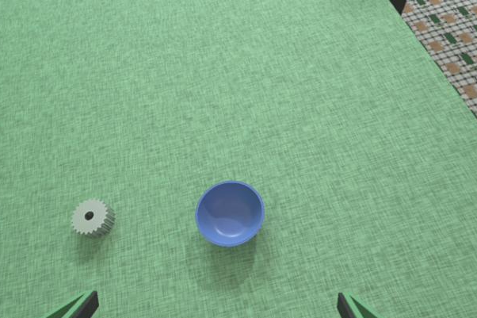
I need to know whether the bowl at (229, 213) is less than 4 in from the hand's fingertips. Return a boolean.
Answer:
False
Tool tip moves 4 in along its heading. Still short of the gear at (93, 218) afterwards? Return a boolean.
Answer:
True
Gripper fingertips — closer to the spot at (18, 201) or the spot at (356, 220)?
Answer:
The spot at (356, 220)
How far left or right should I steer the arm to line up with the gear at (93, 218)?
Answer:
Left: 6.9 in
